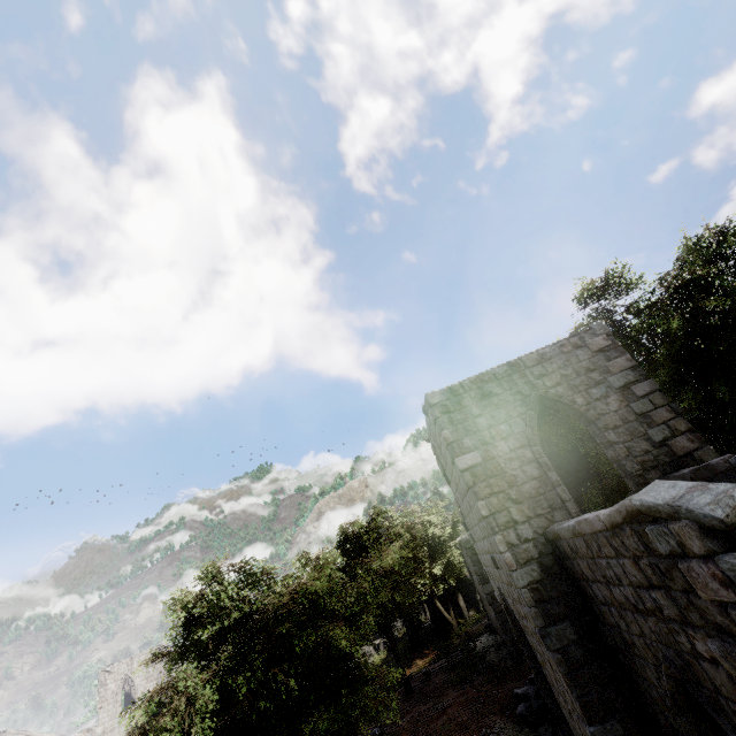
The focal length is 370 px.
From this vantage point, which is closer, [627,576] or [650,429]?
[627,576]

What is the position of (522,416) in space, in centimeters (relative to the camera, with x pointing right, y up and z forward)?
(441, -139, 1048)

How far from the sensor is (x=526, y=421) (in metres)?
10.4

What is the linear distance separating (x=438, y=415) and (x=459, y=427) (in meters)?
0.68

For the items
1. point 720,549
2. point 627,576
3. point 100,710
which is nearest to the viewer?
point 720,549

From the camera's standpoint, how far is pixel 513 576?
28.7ft

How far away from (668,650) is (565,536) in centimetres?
231

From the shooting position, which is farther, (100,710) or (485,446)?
(100,710)

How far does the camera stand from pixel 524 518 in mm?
9289

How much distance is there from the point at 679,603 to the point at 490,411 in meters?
6.22

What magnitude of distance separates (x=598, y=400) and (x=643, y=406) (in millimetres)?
1078

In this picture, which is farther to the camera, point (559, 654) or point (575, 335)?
point (575, 335)

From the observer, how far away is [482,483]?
984 centimetres

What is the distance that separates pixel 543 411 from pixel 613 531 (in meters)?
8.81

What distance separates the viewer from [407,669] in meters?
26.3

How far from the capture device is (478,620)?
2523 cm

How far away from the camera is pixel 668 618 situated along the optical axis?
5152 millimetres

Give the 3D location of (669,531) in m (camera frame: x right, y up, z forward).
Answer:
(3.57, -1.94, 4.35)

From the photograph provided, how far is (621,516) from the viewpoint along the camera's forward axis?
5.22 meters

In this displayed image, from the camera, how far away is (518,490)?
9.61 metres

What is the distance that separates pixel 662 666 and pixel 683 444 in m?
5.79

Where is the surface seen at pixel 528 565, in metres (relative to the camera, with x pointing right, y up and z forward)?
(3.84, -4.72, 8.81)

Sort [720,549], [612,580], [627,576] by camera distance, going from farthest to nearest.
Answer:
1. [612,580]
2. [627,576]
3. [720,549]
